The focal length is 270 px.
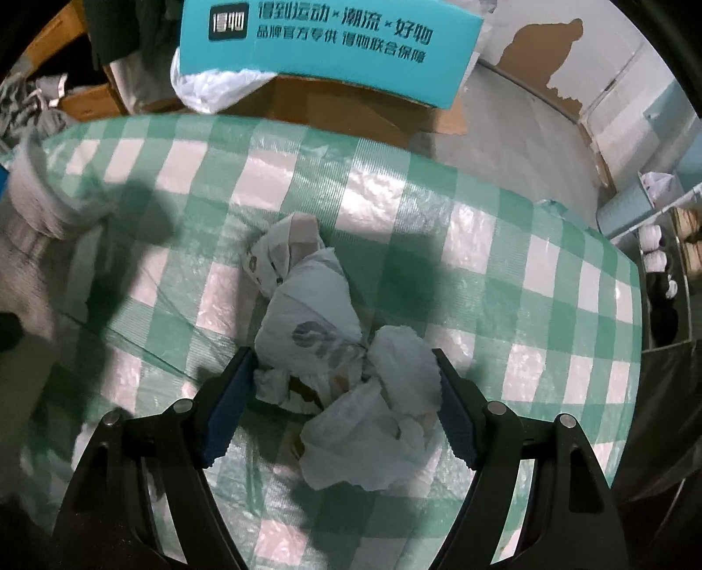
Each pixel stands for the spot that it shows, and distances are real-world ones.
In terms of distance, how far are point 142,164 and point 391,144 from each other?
340 mm

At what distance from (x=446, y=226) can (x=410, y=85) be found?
21.2cm

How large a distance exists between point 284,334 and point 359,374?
0.101 feet

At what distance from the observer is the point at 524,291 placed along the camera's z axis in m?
0.14

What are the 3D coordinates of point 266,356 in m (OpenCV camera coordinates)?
(-0.027, 0.027, 0.095)

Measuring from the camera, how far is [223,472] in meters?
0.11

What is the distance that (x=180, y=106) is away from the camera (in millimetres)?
479

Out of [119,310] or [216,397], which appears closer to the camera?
[216,397]

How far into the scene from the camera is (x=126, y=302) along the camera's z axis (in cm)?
12.3

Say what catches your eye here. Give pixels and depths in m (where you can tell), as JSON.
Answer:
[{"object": "fleece", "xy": [31, 228]}, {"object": "teal printed box", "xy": [324, 39]}, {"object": "white bag", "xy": [210, 88], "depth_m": 0.234}]

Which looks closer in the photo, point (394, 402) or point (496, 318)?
point (394, 402)

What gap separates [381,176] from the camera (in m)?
0.14

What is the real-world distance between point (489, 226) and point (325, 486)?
15.6 cm

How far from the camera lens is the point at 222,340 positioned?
0.13m

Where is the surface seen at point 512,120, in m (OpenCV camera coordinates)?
(0.662, -0.626, 0.741)

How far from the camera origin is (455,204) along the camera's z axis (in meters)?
0.14

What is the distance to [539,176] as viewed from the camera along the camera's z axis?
674 mm
